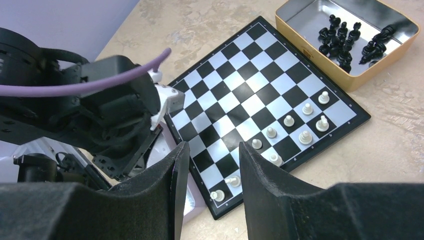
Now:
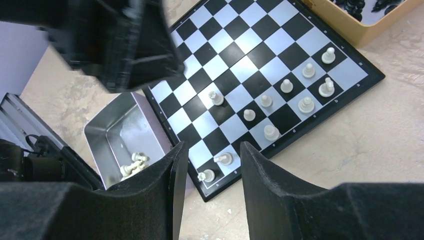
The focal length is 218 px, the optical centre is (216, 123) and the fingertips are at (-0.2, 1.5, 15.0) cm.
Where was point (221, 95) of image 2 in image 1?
[232, 126]
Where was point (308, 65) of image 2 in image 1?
[307, 104]
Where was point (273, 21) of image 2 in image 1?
[278, 67]
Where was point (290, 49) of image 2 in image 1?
[292, 90]
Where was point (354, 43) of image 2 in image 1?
[345, 88]
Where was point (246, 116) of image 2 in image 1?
[254, 145]
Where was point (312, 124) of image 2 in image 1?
[310, 154]
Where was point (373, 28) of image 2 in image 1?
[358, 78]
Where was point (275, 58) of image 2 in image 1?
[280, 97]
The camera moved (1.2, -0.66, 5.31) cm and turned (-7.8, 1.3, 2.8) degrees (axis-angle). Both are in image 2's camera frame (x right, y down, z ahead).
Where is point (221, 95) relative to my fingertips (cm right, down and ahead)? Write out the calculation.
Same point in image 1: (232, 126)
Lens distortion: small
Corrected for the turn = (232, 126) rotated by (7.8, -1.3, -2.8) degrees = (227, 96)
Parallax in x = 227 − 221 = 6 px, too small to triangulate
Depth ≈ 32.4 cm
Right of the camera = (x − centre x) × depth / focal length = (221 − 216) × 32.4 / 218 = 0.7 cm
Down from the camera = (y − centre y) × depth / focal length = (95 − 123) × 32.4 / 218 = -4.2 cm
From the fingertips = (right, down, depth) − fingertips = (0.7, -4.2, 32.4) − (-0.2, 1.5, 15.0) = (0.9, -5.7, 17.4) cm
Between the fingers? no
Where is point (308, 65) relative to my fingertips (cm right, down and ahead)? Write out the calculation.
Same point in image 1: (307, 104)
Lens distortion: small
Corrected for the turn = (307, 104) rotated by (7.8, -1.3, -2.8) degrees = (301, 69)
Parallax in x = 301 − 308 = -7 px, too small to triangulate
Depth ≈ 26.7 cm
Right of the camera ≈ 11.4 cm
Down from the camera ≈ -7.2 cm
From the fingertips = (right, down, depth) − fingertips = (11.4, -7.2, 26.7) − (-0.2, 1.5, 15.0) = (11.6, -8.7, 11.7) cm
Between the fingers? no
